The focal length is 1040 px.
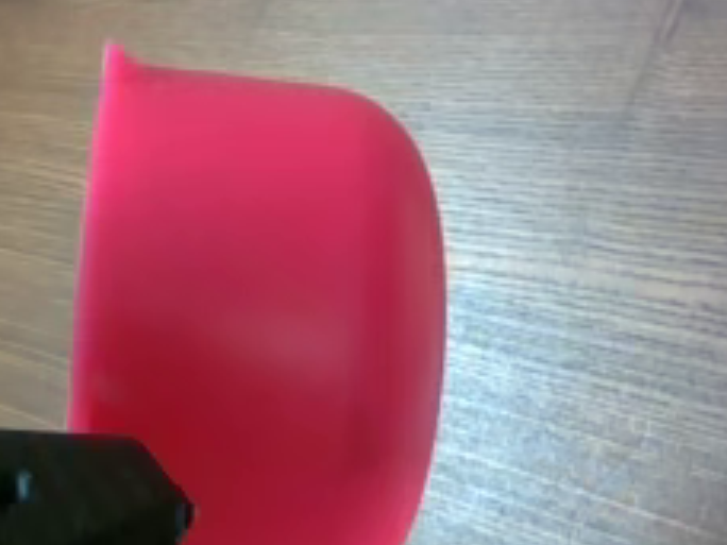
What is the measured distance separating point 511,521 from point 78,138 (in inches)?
10.77

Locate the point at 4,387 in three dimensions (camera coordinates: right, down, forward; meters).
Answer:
(-0.155, 0.049, 0.428)

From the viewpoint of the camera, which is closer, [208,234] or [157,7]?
[208,234]

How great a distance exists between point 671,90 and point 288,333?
230 mm

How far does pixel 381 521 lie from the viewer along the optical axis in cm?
13.1

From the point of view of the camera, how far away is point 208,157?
4.87 inches

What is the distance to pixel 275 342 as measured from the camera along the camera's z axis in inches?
4.77

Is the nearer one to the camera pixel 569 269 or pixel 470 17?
pixel 569 269

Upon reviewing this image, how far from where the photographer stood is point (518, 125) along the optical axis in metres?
0.346

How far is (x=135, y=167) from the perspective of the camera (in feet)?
0.392

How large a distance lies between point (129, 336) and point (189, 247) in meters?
0.012

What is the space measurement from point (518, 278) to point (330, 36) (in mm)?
133

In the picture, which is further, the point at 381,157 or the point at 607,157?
the point at 607,157

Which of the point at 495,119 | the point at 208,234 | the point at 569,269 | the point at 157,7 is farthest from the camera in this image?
the point at 157,7

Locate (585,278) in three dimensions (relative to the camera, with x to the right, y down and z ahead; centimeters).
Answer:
(5.9, 0.3, 31.4)

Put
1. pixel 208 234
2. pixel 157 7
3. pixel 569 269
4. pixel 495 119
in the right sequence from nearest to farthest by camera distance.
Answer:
pixel 208 234 → pixel 569 269 → pixel 495 119 → pixel 157 7

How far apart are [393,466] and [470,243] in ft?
0.698

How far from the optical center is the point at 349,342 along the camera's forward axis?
0.124 m

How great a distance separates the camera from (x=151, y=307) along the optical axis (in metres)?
0.116

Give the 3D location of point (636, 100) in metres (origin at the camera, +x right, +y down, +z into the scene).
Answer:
(0.075, -0.048, 0.328)

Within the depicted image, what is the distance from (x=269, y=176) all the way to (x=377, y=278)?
0.018 meters

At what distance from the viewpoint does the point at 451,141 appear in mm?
356

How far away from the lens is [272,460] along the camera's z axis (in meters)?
0.123
